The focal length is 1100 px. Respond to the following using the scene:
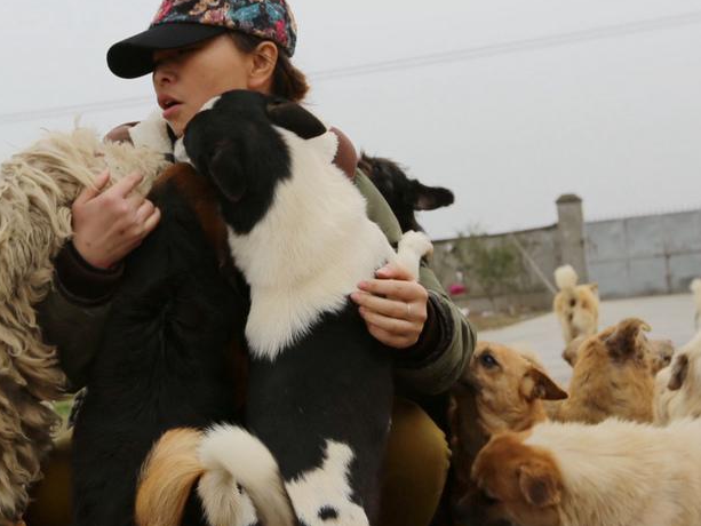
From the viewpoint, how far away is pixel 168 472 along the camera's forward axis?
2.16 meters

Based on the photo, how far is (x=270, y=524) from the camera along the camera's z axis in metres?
2.01

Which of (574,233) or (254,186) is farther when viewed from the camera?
(574,233)

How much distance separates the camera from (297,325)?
243cm

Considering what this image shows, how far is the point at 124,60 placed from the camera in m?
2.88

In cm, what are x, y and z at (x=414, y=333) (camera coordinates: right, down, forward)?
(14, 16, 250)

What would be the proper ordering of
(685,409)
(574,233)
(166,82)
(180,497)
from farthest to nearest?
(574,233) > (685,409) > (166,82) > (180,497)

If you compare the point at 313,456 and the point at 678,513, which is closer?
the point at 313,456

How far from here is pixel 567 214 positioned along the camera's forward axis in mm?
24715

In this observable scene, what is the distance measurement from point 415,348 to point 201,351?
0.50m

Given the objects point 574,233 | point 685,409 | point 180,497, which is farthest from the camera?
point 574,233

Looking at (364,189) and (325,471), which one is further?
(364,189)

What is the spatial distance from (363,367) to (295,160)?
0.52 meters

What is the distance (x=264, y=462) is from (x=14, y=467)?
86cm

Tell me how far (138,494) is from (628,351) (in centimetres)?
295

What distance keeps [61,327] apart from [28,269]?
0.16 metres

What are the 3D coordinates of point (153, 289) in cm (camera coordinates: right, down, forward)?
(-46, 6, 253)

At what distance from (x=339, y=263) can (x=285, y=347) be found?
248mm

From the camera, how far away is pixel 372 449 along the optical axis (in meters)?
2.39

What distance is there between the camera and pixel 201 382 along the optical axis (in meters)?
2.47

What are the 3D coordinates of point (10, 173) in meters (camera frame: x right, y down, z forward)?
(-0.81, -0.21, 2.57)

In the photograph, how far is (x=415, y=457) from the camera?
2745mm

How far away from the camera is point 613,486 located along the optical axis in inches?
130
